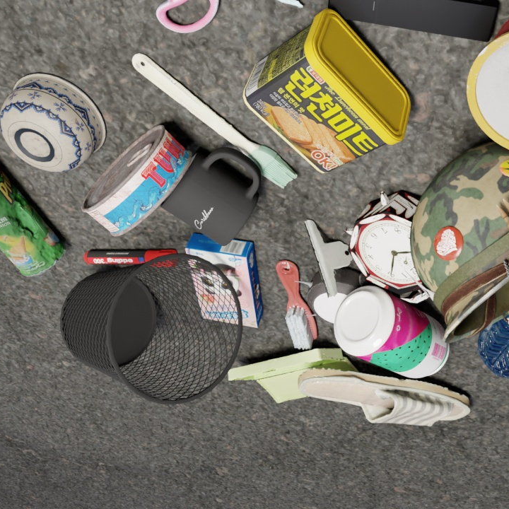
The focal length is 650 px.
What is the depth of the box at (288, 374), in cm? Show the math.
Edges: (228, 380), (342, 352)
Actual size parallel to the image plane ≈ 18.8 cm
Size in pixels = √((342 - 228)² + (380 - 352)²) = 117 px
Distance = focal length · actual size / size in pixels = 650 · 18.8 / 117 = 104.4 cm
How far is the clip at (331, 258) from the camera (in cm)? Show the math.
Edges: (308, 219), (333, 297)
Actual size parallel to the image plane ≈ 10.3 cm
Size in pixels = √((333 - 308)² + (297 - 219)²) = 82 px
Distance = focal length · actual size / size in pixels = 650 · 10.3 / 82 = 81.6 cm
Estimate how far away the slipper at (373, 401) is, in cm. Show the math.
Edges: (298, 388), (469, 412)
Actual size parallel to the image plane ≈ 26.6 cm
Size in pixels = √((469 - 298)² + (412 - 388)²) = 173 px
Distance = focal length · actual size / size in pixels = 650 · 26.6 / 173 = 99.9 cm
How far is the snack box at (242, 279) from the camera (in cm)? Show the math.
Edges: (192, 233), (260, 320)
Actual size parallel to the image plane ≈ 15.5 cm
Size in pixels = √((260 - 192)² + (320 - 233)²) = 110 px
Distance = focal length · actual size / size in pixels = 650 · 15.5 / 110 = 91.6 cm
